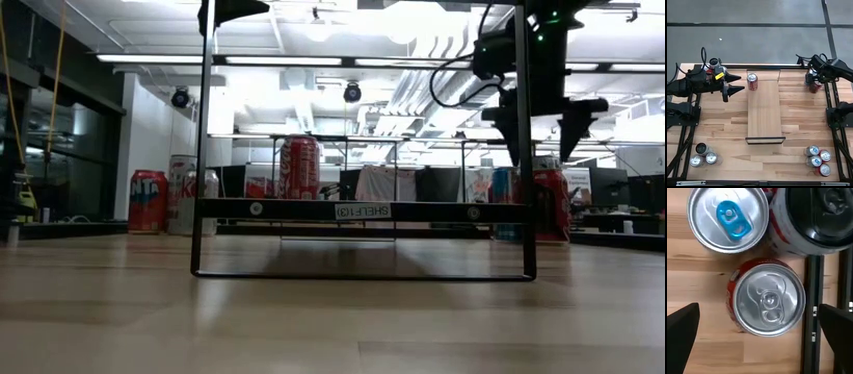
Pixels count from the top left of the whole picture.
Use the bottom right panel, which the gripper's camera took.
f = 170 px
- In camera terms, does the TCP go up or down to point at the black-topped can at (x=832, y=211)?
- up
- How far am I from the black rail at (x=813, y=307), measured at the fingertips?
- 0.157m
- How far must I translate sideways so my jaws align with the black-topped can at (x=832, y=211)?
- 0.036m to the right
